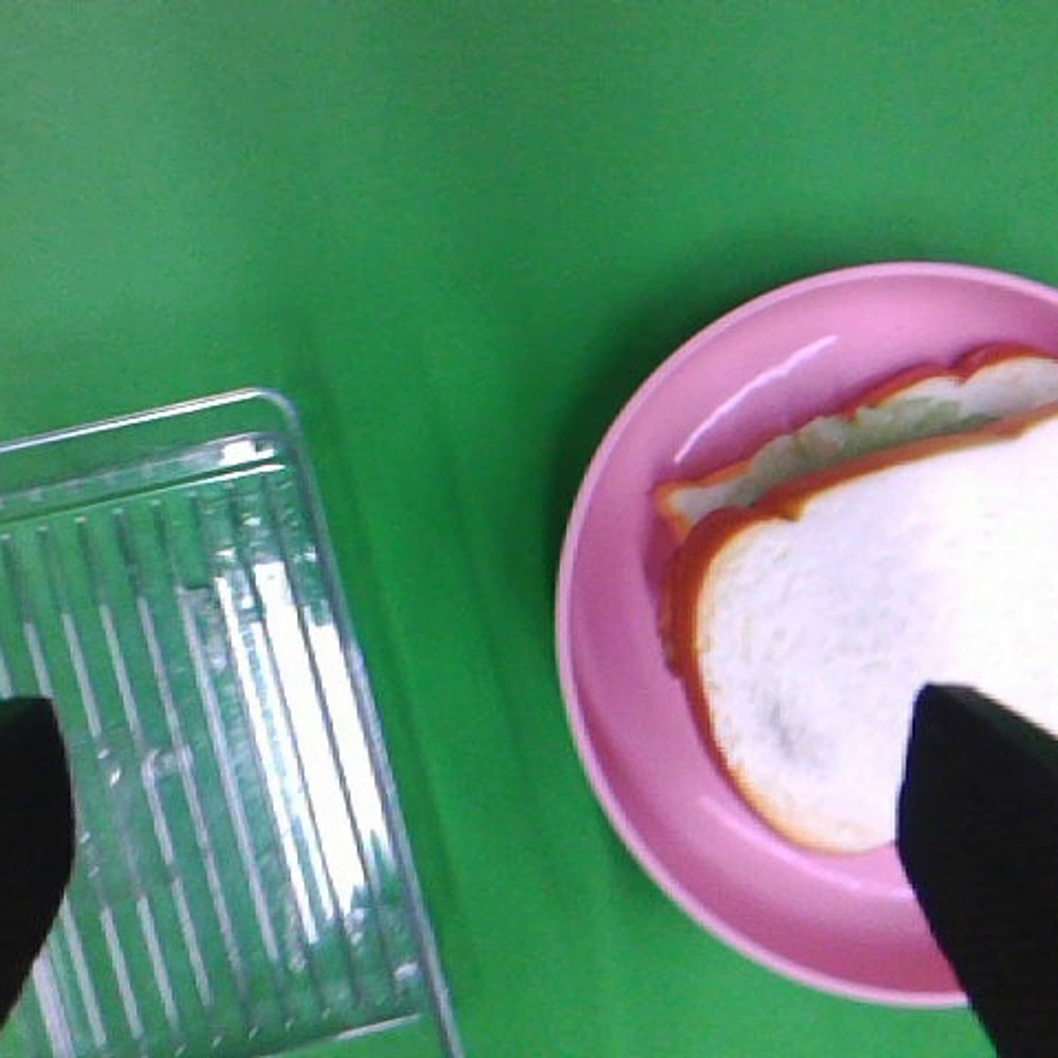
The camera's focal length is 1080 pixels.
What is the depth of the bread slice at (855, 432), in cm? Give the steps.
Actual span ~ 12.0 cm
Endpoints: (658, 505), (1055, 359)
Span in the image = sqrt((1055 - 658)**2 + (505 - 359)**2) = 423 px
Depth = focal length * actual span / span in the image = 1080 * 12.0 / 423 = 30.6 cm
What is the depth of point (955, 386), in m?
0.311
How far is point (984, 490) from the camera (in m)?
0.282
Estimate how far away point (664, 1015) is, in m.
0.336
